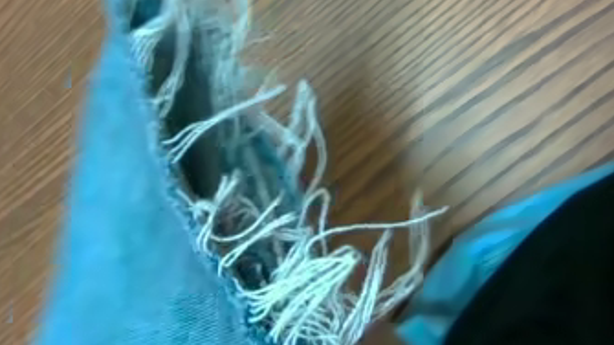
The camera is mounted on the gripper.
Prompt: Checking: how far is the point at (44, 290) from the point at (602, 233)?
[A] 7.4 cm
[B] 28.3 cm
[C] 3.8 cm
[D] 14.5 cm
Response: [B] 28.3 cm

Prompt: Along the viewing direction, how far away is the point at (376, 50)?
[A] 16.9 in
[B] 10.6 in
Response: [B] 10.6 in

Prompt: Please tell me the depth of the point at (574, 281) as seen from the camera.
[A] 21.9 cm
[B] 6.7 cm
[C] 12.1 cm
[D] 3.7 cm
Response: [A] 21.9 cm

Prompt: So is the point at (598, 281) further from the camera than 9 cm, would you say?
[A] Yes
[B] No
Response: [A] Yes

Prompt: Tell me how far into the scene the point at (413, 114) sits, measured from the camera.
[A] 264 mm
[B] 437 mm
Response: [A] 264 mm

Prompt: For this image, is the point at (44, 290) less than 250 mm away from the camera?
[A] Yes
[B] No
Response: [B] No

